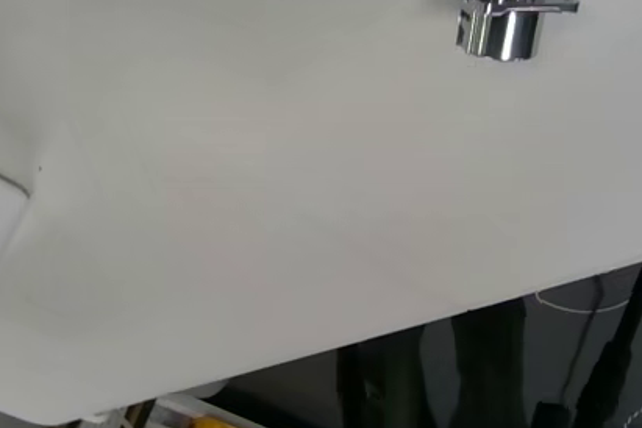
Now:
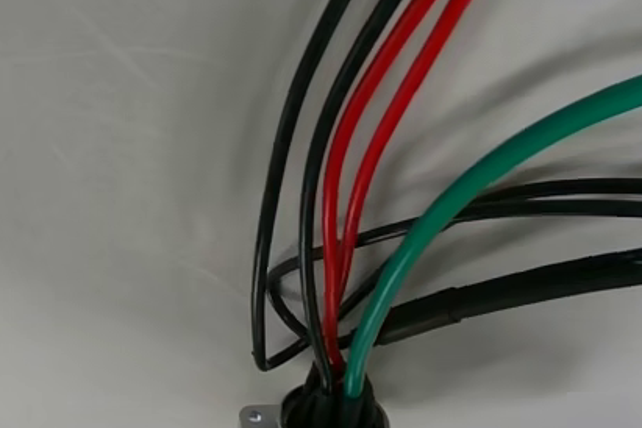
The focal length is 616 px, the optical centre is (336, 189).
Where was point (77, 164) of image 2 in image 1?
out of view
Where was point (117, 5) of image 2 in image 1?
out of view
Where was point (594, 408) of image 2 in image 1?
out of view
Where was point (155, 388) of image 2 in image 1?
[366, 18]
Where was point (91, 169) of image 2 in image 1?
out of view
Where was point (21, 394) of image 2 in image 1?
[257, 56]
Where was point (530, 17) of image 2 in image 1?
out of view
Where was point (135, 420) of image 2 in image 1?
[344, 60]
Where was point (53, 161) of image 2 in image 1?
out of view
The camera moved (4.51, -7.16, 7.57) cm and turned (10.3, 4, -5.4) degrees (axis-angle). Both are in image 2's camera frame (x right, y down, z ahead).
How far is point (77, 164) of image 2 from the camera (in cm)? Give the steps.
Match in image 1: out of view, so can't triangulate
Estimated depth ≈ 11.0 cm
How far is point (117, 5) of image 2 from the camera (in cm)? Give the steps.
Match in image 1: out of view, so can't triangulate
Estimated depth ≈ 8.8 cm
